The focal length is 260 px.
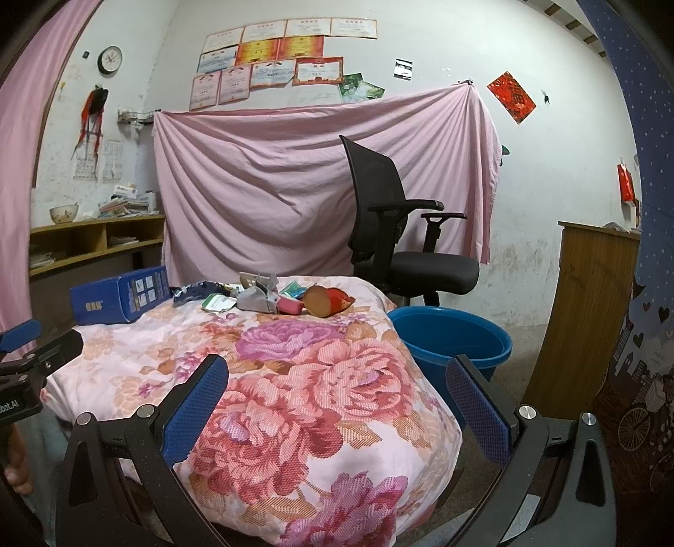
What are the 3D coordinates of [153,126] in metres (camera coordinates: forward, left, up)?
(1.126, 1.157, 0.985)

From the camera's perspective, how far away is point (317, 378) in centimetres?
23.8

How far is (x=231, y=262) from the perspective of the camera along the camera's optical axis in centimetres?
125.1

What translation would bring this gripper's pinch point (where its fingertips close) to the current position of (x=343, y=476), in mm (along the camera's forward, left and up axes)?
(5, -5, -92)

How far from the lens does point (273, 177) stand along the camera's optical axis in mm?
1186

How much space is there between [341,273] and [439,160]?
0.800m

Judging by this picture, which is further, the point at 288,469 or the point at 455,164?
the point at 455,164

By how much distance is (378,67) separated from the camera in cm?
108.7

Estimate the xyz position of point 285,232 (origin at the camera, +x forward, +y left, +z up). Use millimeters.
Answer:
(1240, 237, 233)

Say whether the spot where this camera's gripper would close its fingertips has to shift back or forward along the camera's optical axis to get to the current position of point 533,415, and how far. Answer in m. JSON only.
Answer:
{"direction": "back", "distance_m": 0.074}

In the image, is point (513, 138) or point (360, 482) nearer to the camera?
point (360, 482)

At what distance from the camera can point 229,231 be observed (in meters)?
1.230

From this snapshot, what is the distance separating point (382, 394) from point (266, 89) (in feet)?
5.041

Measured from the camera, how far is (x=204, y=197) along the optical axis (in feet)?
3.897

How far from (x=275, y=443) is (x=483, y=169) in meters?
1.439

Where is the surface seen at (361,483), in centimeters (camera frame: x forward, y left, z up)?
(12.9, -1.8, -13.3)

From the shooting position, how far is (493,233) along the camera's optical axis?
130.0 centimetres

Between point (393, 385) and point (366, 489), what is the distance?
0.113 metres

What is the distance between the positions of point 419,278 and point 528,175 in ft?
4.174

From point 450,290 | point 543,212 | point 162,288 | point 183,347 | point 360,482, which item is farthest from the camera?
point 543,212

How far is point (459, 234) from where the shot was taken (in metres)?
1.268

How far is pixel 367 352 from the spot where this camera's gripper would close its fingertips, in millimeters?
169

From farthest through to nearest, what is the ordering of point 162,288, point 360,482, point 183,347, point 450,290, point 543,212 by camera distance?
point 543,212
point 450,290
point 162,288
point 183,347
point 360,482

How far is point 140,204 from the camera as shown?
107.5cm

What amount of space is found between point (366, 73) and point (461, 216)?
3.139ft

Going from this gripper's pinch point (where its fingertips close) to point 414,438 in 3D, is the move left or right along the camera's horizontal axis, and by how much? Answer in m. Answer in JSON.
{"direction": "right", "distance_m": 0.061}

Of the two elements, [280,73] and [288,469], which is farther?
[280,73]
